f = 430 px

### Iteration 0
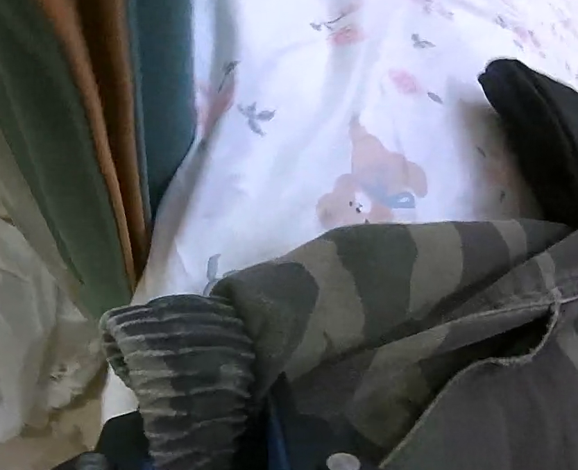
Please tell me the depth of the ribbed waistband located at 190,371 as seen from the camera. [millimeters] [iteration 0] About 93 mm
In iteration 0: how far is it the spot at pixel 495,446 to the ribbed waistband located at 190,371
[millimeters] About 125 mm

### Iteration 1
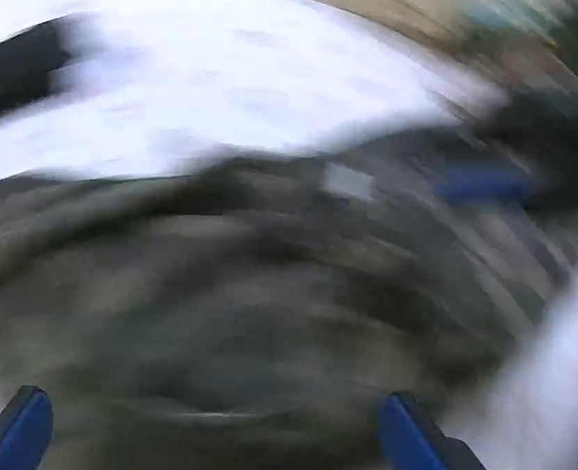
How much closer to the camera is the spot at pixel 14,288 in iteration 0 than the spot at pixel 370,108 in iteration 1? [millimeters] 111 mm
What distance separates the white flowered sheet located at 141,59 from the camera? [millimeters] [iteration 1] About 508 mm
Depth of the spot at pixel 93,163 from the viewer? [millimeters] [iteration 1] About 369 mm
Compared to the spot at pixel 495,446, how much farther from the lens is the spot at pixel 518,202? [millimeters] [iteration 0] About 70 mm
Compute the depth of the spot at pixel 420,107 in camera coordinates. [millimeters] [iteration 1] About 552 mm
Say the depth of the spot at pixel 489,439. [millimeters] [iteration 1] About 273 mm
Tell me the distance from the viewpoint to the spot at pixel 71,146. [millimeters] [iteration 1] About 379 mm
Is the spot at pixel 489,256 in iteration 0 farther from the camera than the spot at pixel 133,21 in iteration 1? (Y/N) N
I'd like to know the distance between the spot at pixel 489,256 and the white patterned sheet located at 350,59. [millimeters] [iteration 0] About 120 mm
